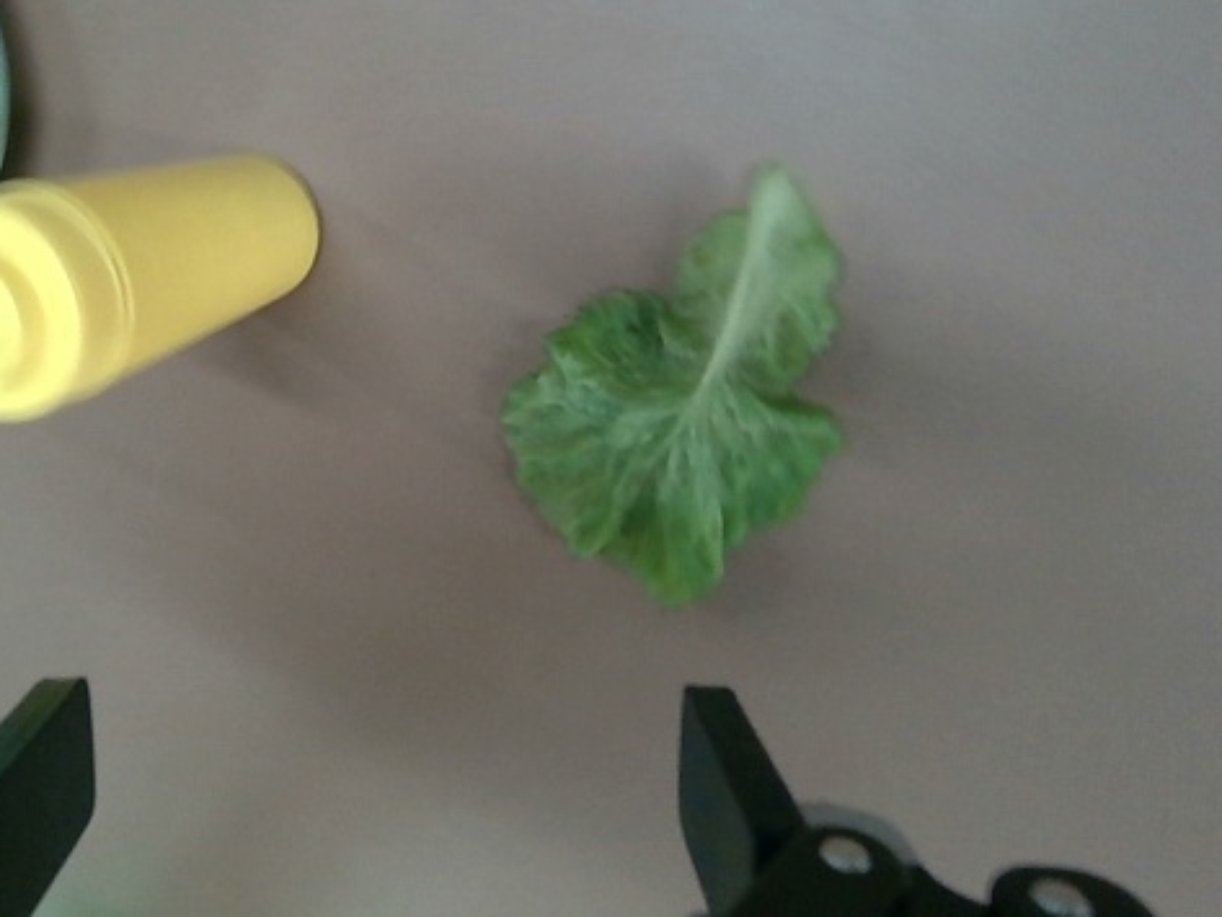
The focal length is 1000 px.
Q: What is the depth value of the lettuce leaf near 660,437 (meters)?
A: Around 0.382 m.
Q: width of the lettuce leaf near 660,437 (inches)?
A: Around 5.5 in.
